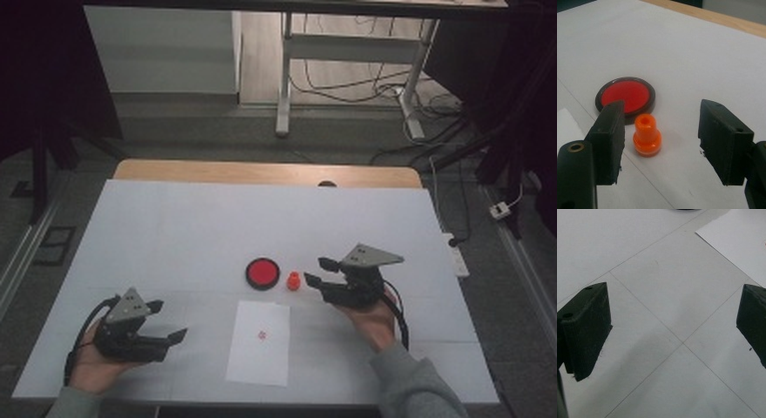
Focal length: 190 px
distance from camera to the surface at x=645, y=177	6.3 inches
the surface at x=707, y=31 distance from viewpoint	13.8 inches
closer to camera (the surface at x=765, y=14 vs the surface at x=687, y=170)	The surface at x=687, y=170
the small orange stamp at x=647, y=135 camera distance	6.2 inches
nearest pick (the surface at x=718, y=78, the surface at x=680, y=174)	The surface at x=680, y=174
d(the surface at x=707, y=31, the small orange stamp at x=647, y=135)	10.5 inches
